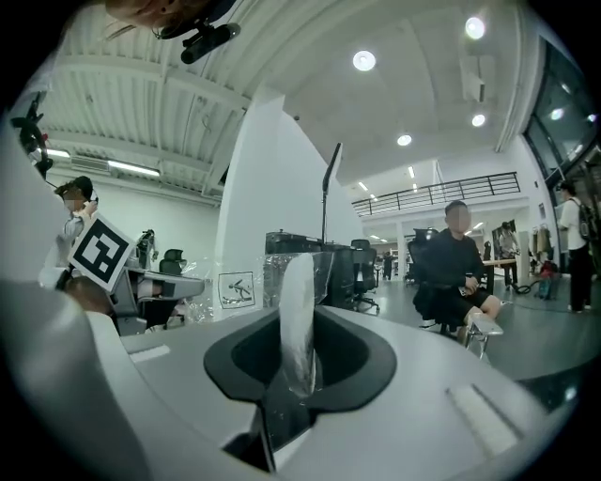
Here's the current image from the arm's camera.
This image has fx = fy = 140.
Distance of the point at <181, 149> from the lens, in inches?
About 73.4 inches.
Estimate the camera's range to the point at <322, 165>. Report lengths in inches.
Around 113.7 inches.
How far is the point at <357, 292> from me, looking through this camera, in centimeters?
Maybe 211.2 centimeters.
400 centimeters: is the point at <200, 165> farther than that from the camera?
no
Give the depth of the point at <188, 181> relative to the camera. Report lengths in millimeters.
The depth is 2872 millimeters.
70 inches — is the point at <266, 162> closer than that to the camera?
yes
